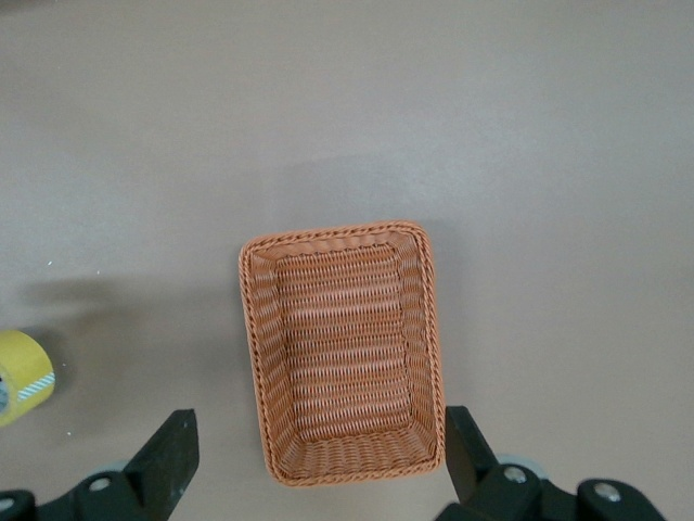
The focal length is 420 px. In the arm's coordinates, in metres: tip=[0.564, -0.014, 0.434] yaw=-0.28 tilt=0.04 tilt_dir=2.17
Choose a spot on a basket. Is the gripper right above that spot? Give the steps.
Basket: at (342, 358)
Spot straight below the gripper: (349, 277)
Gap right in the image ≈ -0.012 m
Gap up in the image ≈ -0.117 m
Image right, in the arm's axes = (cos(yaw), sin(yaw)) = (cos(-0.28), sin(-0.28)) = (0.961, -0.276)
Image up, in the arm's axes = (-sin(yaw), cos(yaw)) = (0.276, 0.961)
Move = gap right * image right + gap up * image up = -0.012 * (0.961, -0.276) + (-0.117) * (0.276, 0.961) = (-0.044, -0.109) m
New position = tip + move = (0.564, -0.014) + (-0.044, -0.109) = (0.520, -0.123) m
Distance to move = sqrt((-0.044)^2 + (-0.109)^2) = 0.118 m
Lined up (within 0.02 m)? 0.118 >= 0.02, so no
